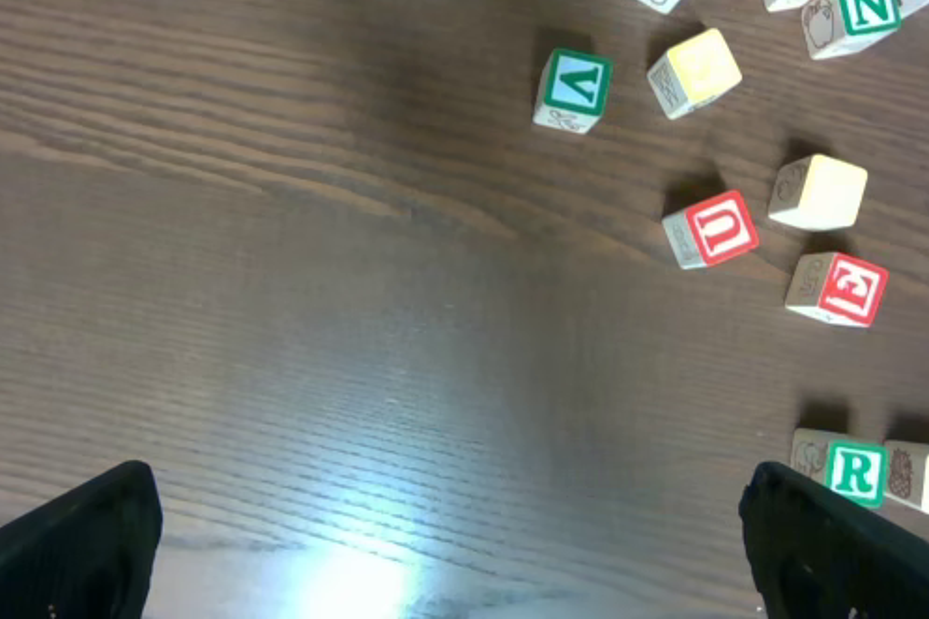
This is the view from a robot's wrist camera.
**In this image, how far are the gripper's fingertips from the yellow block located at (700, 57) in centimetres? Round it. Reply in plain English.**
approx 28 cm

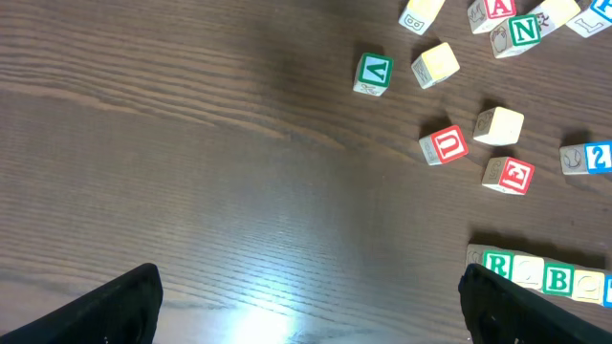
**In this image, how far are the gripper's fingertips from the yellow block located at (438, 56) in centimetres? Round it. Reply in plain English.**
approx 28 cm

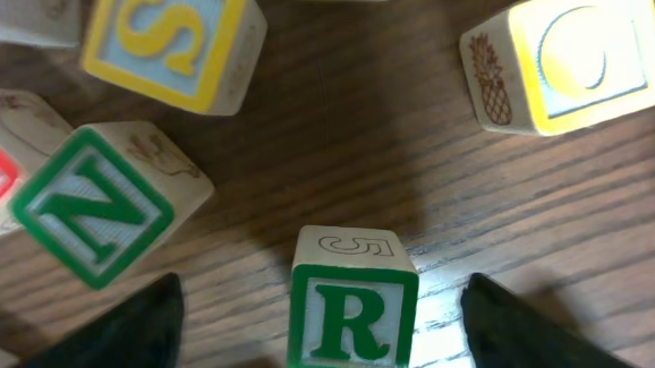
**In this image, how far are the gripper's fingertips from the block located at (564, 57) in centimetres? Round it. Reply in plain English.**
approx 8 cm

